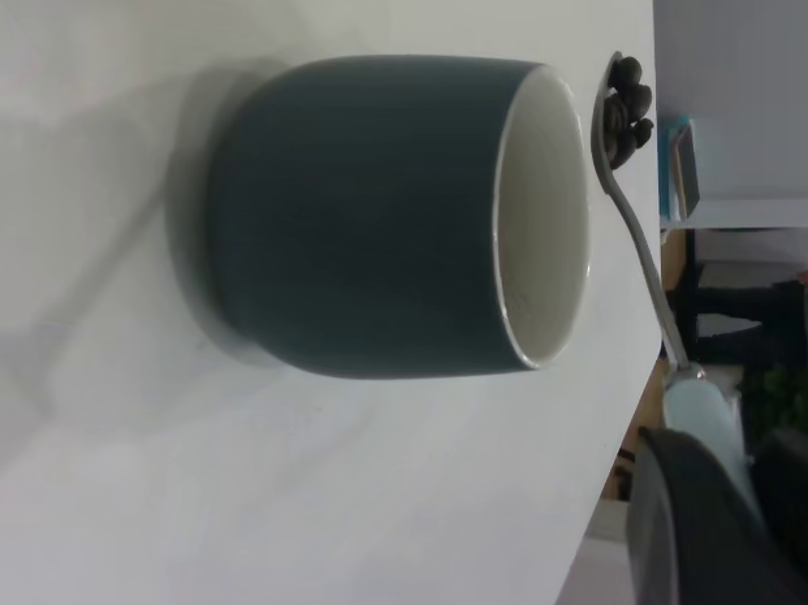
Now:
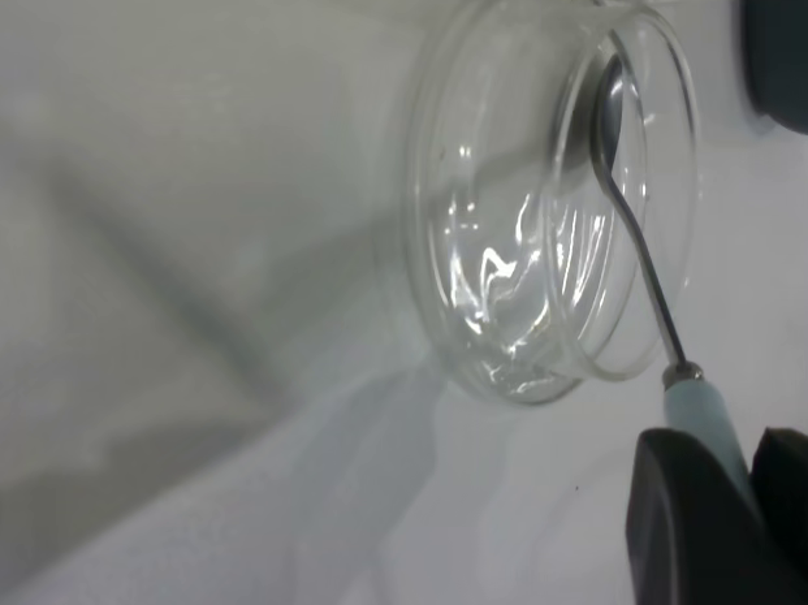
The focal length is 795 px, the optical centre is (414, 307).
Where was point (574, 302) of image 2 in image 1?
out of view
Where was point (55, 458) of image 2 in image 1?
out of view
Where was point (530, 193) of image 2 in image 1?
out of view
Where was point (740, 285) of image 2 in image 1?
[282, 526]
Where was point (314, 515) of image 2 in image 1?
out of view
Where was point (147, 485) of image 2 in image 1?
out of view
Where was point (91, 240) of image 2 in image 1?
out of view
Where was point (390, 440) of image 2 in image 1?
out of view
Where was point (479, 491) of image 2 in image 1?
out of view
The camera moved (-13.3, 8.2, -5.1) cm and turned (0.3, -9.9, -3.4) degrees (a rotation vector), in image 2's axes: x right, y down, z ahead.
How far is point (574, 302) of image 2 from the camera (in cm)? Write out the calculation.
In image 1: out of view, so can't triangulate
Depth by eye ≈ 20.7 cm
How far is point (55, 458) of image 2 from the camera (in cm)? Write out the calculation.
In image 1: out of view, so can't triangulate
Depth by eye ≈ 10.2 cm
